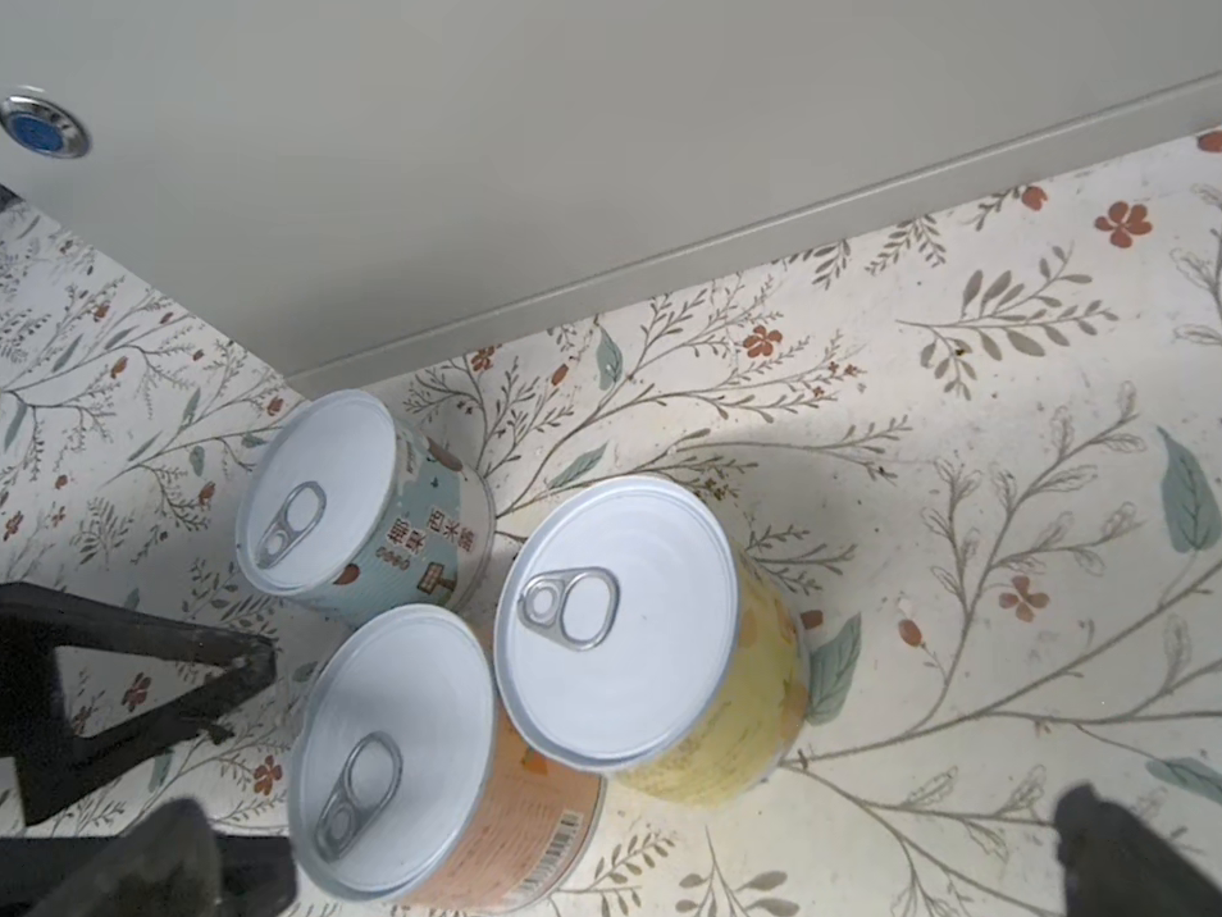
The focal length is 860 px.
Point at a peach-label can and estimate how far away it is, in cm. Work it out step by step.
Pixel: (436, 812)
Edges: (321, 674), (523, 906)
Span in pixels = sqrt((523 - 321)^2 + (906 - 674)^2) = 308 px
Actual span: about 8.9 cm
Depth = focal length * actual span / span in pixels = 860 * 8.9 / 308 = 24.9 cm
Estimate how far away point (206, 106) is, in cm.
29.3
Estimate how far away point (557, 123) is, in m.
0.29
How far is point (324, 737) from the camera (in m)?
0.26
